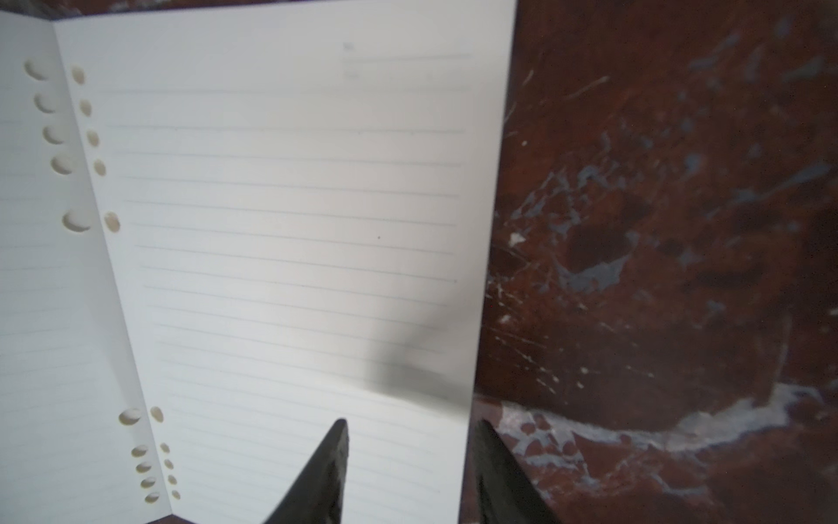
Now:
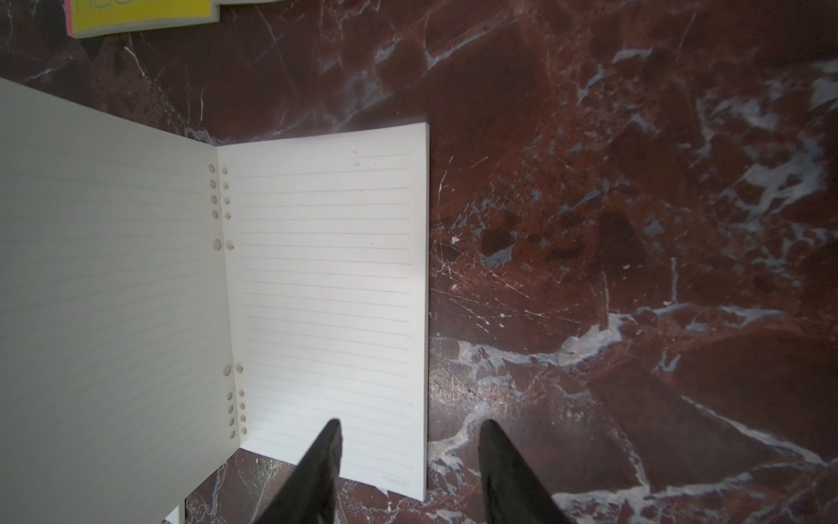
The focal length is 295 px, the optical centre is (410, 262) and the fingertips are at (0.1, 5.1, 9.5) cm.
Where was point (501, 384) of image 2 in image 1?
[564, 466]
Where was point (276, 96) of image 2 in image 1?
out of view
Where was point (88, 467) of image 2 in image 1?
out of view
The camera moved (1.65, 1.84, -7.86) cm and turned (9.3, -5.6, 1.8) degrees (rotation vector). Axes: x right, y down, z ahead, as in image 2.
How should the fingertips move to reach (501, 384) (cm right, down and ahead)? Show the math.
Same point in image 1: (564, 466)
Lens distortion: small
With the camera's turn undone = (564, 466) rotated by (-9.3, 5.6, -1.8) degrees = (638, 557)
Disparity in y = 557 - 384 = 173 px
Pixels from centre = 557 - 262 = 295 px
Depth = (focal length × move down - pixels from centre × move ahead) / disparity = (295 × 1.84 - 295 × (-7.86)) / 173 = (542.8 - (-2318.7)) / 173 = 2861.5 / 173 = 16.5 cm
Right of the camera ≈ 5.1 cm
Down from the camera ≈ 6.4 cm
From the fingertips = (right, down, depth) - fingertips = (5.1, 6.4, 16.5) - (0.1, 5.1, 9.5) = (5.0, 1.3, 7.0) cm
Would the fingertips close on that exact spot? no
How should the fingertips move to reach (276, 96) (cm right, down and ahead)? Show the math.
Same point in image 1: out of view, so can't triangulate
Estimated depth ≈ 18.8 cm
Right of the camera ≈ -8.5 cm
Down from the camera ≈ -9.9 cm
From the fingertips = (right, down, depth) - fingertips = (-8.5, -9.9, 18.8) - (0.1, 5.1, 9.5) = (-8.6, -15.0, 9.3) cm
Would the fingertips close on that exact spot? no
